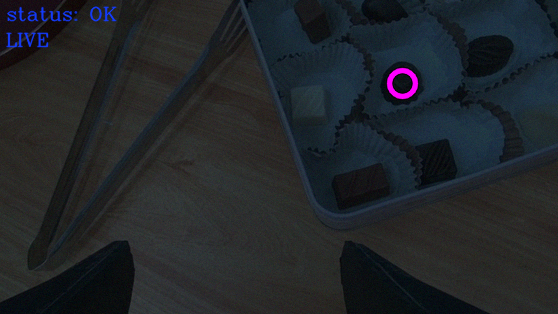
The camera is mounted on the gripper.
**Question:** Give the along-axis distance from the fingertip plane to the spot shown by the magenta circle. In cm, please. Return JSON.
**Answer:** {"estimate_cm": 17.2}

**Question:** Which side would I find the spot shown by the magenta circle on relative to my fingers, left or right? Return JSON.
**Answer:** {"estimate": "right"}

